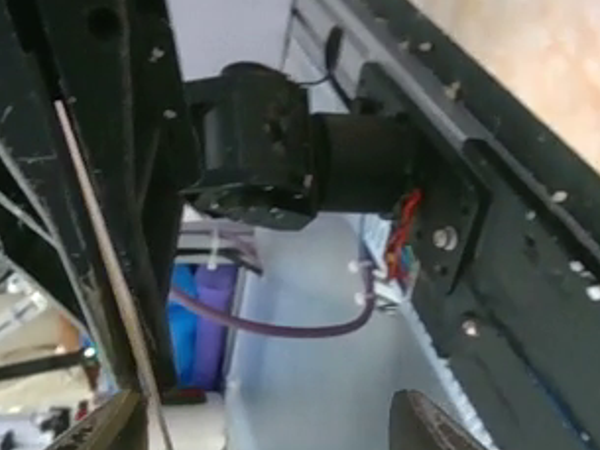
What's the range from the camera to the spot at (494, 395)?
43.8 centimeters
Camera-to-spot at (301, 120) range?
50.3 centimeters
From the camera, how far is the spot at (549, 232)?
41.3 centimeters
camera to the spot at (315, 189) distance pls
50.5 centimeters
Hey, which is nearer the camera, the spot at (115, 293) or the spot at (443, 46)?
the spot at (115, 293)
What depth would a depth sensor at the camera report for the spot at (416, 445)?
11.6 centimeters
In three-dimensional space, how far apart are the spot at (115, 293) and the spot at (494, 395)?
30.2 centimeters
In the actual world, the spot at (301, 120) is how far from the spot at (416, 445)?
39.8 centimeters
